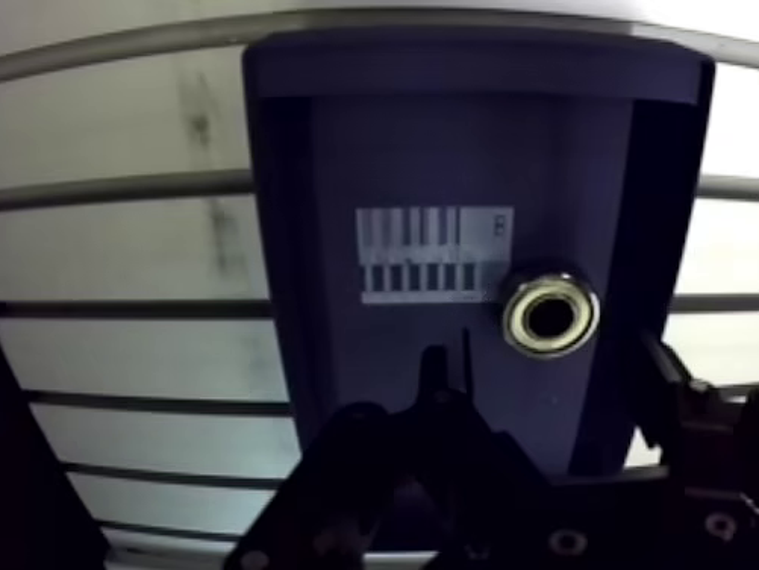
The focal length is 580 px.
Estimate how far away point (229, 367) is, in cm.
22.0
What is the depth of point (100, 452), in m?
0.245
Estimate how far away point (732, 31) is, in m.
0.161
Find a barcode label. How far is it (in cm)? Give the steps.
Pixel: (432, 250)
Edges: (358, 256), (510, 253)
Size in the image = √((510 − 358)² + (256 − 253)²) = 152 px
True size ≈ 5.0 cm
Depth = focal length × true size ÷ size in the image = 580 × 5.0 ÷ 152 = 19.1 cm
